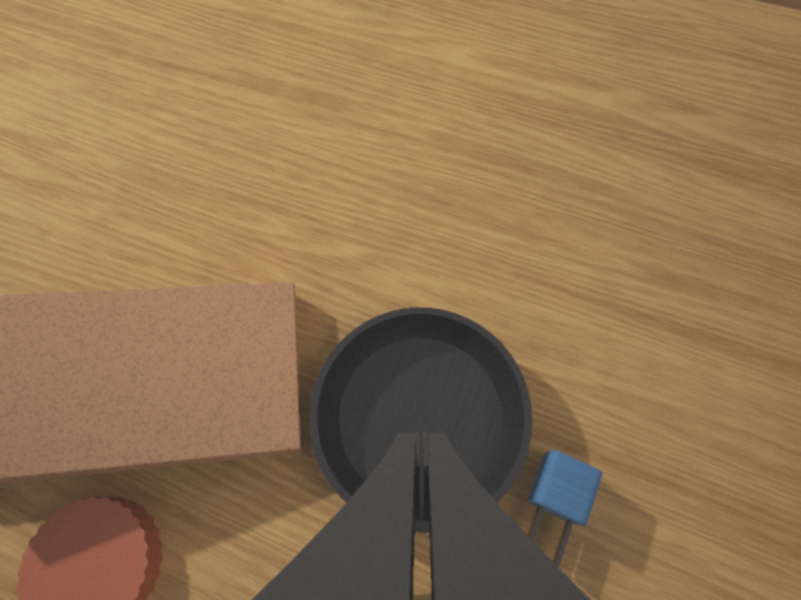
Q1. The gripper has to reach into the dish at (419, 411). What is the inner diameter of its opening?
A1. 90mm

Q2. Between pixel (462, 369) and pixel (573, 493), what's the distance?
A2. 71mm

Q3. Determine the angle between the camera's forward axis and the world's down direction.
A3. 21 degrees

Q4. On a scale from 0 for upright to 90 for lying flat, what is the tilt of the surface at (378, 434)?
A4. 90 degrees

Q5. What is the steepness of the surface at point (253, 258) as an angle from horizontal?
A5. 0 degrees

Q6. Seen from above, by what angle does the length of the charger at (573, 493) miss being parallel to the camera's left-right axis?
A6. 65 degrees

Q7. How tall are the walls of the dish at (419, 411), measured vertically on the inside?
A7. 16mm

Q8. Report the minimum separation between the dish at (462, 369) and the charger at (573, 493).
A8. 9mm

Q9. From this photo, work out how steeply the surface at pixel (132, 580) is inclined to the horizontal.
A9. 0 degrees

